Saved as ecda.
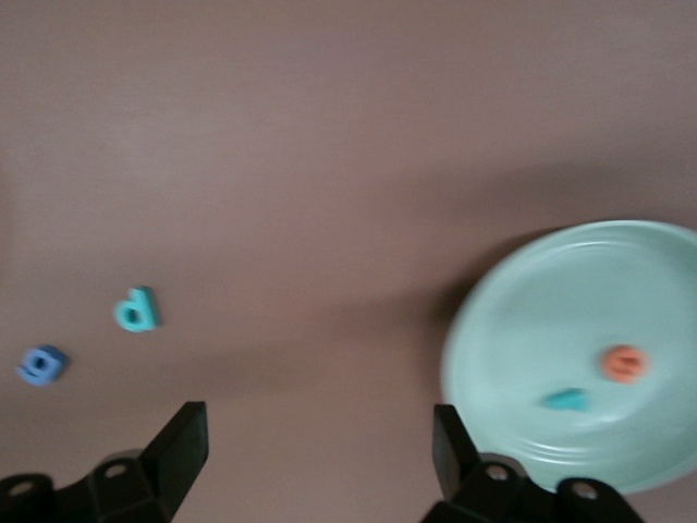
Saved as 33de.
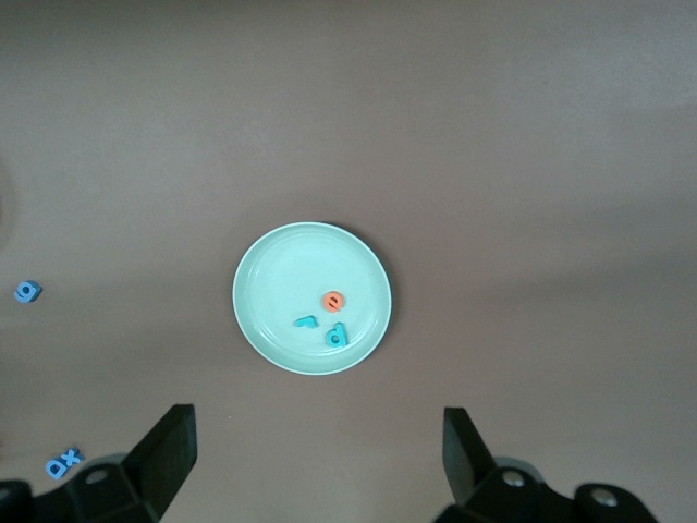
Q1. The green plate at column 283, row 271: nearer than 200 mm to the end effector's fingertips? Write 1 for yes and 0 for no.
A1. 0

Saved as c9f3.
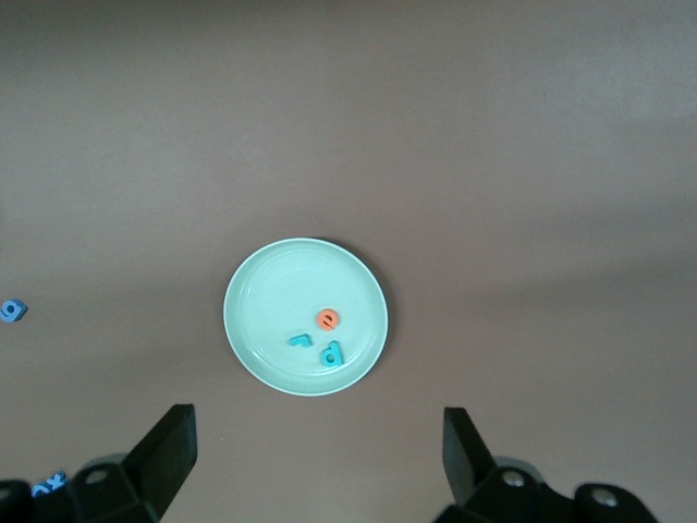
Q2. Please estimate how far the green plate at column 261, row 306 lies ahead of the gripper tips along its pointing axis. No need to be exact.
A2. 361 mm

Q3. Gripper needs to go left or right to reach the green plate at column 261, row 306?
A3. left

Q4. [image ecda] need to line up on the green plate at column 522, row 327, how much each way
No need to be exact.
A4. 130 mm right and 1 mm up

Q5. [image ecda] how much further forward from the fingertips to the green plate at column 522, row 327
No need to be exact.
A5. 125 mm

